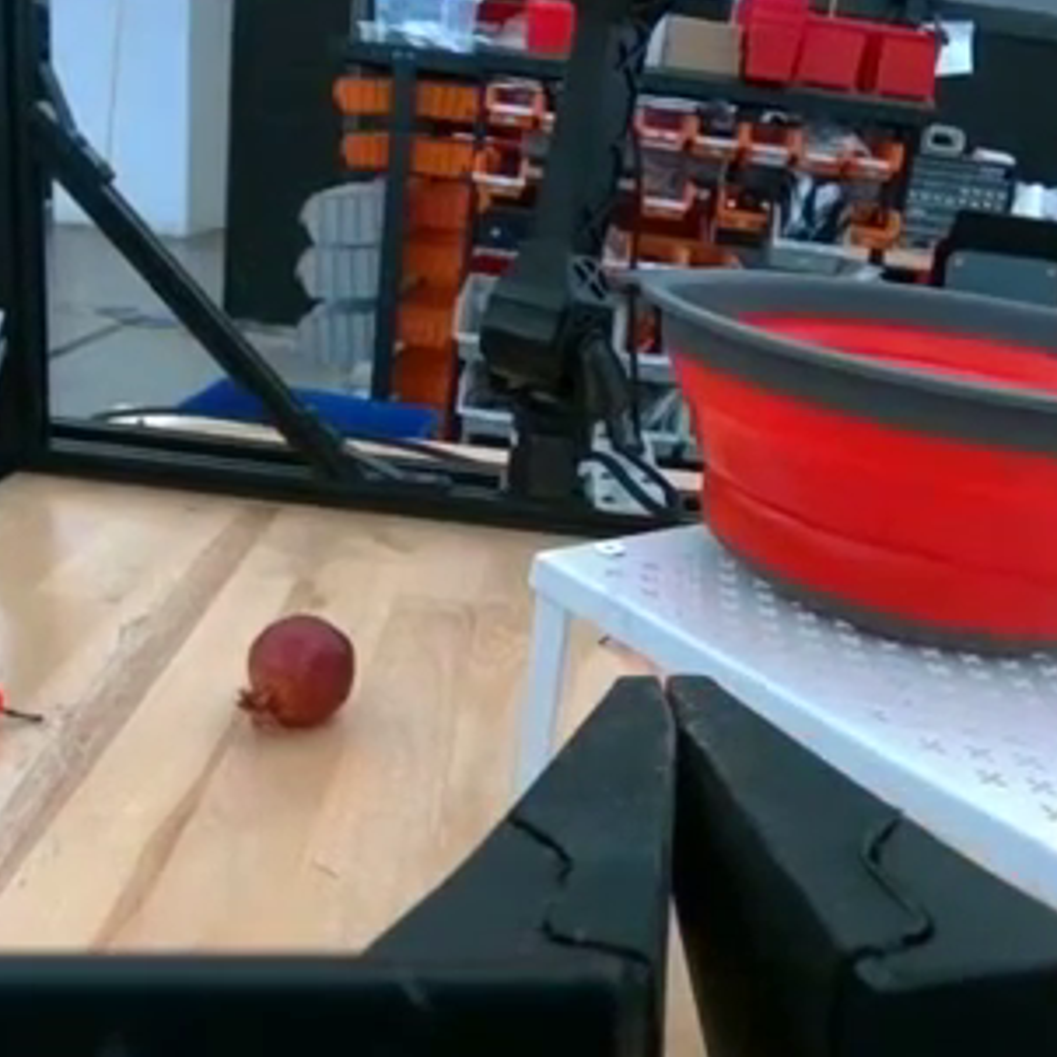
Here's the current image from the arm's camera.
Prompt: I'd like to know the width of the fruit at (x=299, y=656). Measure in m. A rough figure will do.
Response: Something like 0.04 m.

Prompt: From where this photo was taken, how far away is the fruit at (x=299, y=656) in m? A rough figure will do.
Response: The fruit at (x=299, y=656) sits about 0.49 m away.

